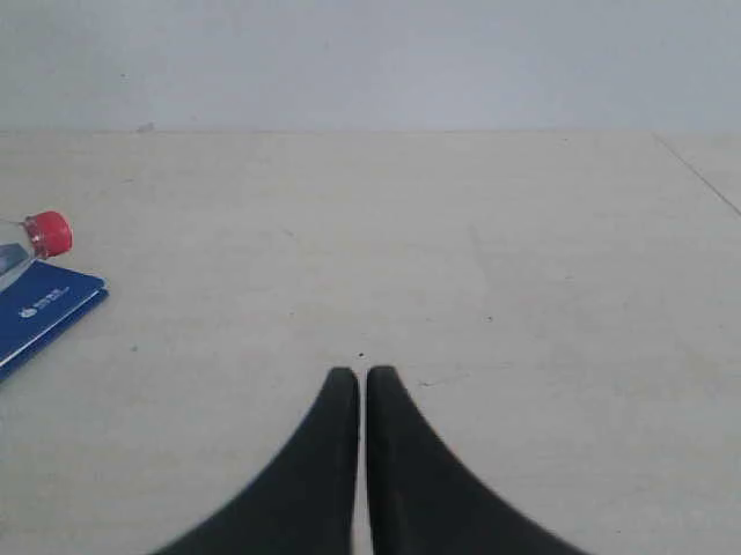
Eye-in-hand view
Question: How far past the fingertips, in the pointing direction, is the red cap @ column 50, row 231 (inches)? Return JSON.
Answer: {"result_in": 11.6}

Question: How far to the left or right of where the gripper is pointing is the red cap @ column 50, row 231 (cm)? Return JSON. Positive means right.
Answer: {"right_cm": -22.5}

